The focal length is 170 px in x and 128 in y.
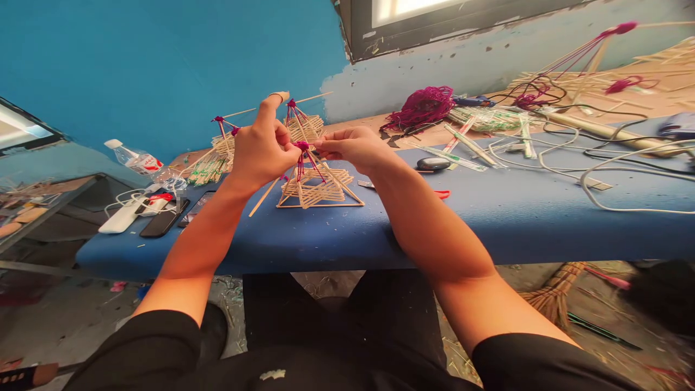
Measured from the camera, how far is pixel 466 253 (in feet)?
0.96

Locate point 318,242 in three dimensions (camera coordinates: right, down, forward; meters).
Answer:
(-0.056, 0.120, 0.333)

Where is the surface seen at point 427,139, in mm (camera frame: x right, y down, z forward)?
(213, -213, 585)

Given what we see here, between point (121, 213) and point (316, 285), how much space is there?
3.259 ft

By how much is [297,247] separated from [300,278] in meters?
0.89

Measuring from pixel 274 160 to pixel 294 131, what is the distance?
401 millimetres

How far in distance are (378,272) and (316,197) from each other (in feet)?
1.34

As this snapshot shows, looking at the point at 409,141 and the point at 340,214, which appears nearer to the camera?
the point at 340,214

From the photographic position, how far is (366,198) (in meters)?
0.40

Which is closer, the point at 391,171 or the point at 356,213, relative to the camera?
the point at 391,171

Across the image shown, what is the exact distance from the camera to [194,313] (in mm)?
191

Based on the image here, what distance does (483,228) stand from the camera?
1.213 ft

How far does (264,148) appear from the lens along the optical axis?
7.64 inches

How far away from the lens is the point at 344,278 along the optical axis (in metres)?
1.02

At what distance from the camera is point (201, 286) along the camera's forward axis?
0.22m

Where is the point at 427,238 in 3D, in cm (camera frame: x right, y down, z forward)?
(10.7, 8.0, 29.0)

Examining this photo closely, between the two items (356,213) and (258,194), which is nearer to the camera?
(356,213)

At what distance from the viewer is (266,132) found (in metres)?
0.19

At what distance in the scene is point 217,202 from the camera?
0.665ft

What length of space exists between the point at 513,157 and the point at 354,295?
1.994 ft

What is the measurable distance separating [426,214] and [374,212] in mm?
101
